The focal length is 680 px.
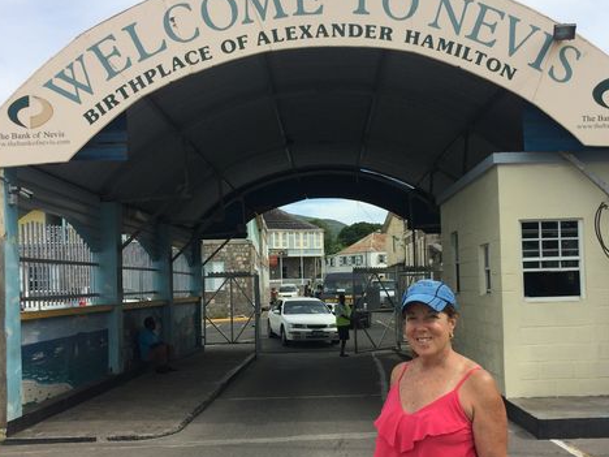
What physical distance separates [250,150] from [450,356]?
12882 mm

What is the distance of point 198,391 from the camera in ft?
38.8

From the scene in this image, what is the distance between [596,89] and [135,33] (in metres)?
5.82

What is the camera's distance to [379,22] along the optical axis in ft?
28.0

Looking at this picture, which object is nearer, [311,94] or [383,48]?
[383,48]

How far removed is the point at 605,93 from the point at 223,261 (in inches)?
1386

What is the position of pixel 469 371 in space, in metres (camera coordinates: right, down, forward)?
(0.66, 0.58, 2.68)

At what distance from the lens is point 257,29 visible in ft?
28.2

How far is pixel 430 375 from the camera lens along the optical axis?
9.19 feet

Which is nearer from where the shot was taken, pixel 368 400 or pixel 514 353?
pixel 514 353

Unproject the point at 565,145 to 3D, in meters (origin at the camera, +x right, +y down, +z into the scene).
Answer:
(3.54, -1.13, 9.11)

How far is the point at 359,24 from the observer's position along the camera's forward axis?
28.1 feet

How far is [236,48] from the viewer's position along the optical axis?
28.3ft

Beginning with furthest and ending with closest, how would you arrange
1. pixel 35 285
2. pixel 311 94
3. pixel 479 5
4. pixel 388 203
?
pixel 388 203 → pixel 311 94 → pixel 35 285 → pixel 479 5

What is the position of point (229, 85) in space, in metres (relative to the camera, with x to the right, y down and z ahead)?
(-1.16, -2.24, 10.88)

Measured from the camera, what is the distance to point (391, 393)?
295 cm

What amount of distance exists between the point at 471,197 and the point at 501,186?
177 centimetres

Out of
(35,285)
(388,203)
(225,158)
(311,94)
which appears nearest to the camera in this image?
(35,285)

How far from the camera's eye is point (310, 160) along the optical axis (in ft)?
57.2

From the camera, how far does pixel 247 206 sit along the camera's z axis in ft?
64.1

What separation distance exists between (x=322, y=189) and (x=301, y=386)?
7891mm

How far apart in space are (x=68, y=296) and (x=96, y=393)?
5.69 ft

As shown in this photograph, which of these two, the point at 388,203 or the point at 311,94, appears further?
the point at 388,203
